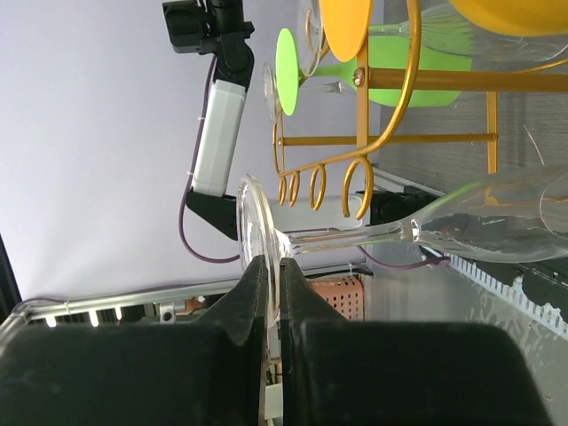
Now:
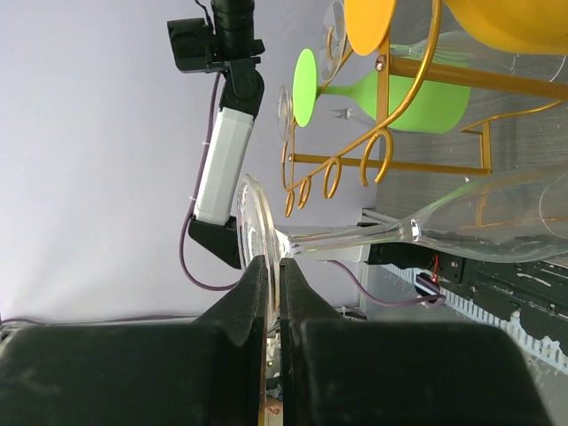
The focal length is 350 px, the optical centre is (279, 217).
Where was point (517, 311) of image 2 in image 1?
[520, 277]
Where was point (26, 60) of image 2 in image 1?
out of view
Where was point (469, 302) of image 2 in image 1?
[473, 265]
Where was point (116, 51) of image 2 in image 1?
[89, 16]
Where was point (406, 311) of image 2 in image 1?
[412, 273]
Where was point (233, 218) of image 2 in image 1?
[232, 196]
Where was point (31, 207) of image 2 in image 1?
[30, 191]
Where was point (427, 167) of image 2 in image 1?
[427, 137]
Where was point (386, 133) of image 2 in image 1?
[365, 162]
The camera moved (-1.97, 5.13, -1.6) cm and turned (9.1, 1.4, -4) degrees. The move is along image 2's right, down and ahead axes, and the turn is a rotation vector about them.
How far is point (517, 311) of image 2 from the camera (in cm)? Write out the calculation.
In image 1: (520, 277)
Lens distortion: small
With the camera's turn undone = (520, 277) rotated by (-9.1, -1.4, 4) degrees = (511, 352)
Disparity in y = 352 - 311 = 41 px
Pixels from centre = 352 - 217 = 135 px
Depth = (focal length × move down - pixels from centre × move ahead) / disparity = (350 × 5.13 - 135 × (-1.6)) / 41 = (1795.5 - (-216)) / 41 = 2011.5 / 41 = 49.1 cm
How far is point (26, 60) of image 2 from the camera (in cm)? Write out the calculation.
In image 1: out of view, so can't triangulate
Depth ≈ 76.5 cm
